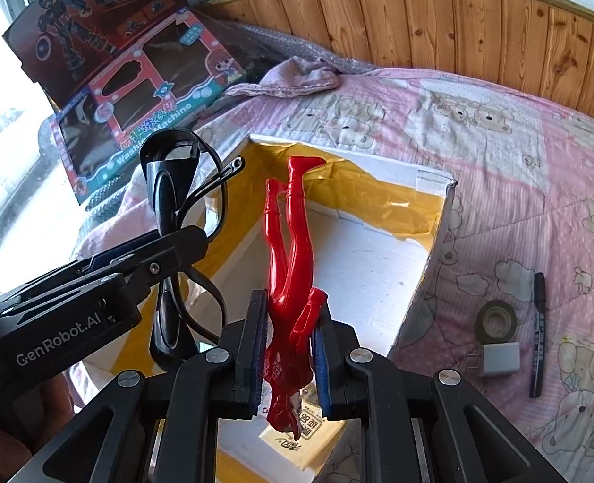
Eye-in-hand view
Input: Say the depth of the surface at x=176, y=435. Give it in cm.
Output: 4.9 cm, roughly.
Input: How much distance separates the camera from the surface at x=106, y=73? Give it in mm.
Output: Around 520 mm.
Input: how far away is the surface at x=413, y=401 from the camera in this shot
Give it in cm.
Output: Around 6.7 cm.
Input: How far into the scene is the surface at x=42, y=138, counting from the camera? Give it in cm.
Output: That's 294.2 cm.
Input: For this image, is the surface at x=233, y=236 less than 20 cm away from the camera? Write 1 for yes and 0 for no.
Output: 0
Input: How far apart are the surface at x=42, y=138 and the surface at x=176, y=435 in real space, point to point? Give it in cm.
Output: Looks like 504.5 cm.
